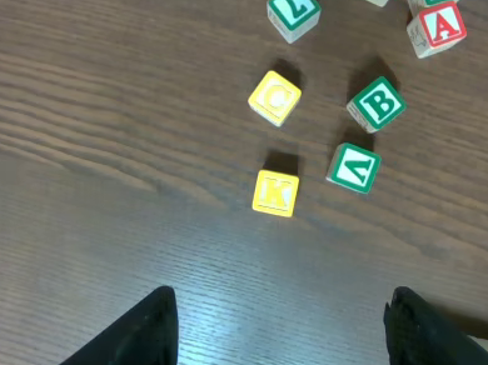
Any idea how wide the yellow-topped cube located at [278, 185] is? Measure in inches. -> Approximately 1.2 in
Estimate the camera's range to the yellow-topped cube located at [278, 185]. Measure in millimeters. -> Approximately 300 mm
